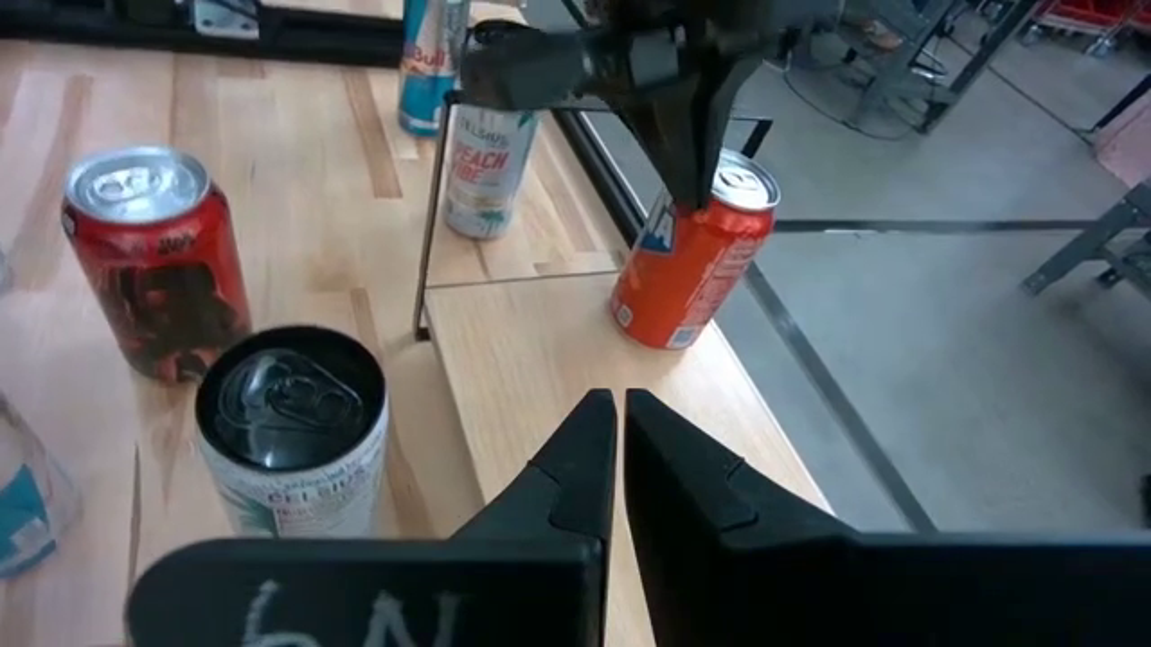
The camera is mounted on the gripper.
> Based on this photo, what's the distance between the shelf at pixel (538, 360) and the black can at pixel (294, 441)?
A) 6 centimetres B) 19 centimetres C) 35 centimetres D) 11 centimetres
B) 19 centimetres
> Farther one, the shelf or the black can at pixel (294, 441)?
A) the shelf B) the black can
A) the shelf
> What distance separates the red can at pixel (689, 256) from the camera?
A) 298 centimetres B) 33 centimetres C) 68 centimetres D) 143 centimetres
B) 33 centimetres
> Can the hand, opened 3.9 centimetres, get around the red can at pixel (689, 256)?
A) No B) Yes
A) No
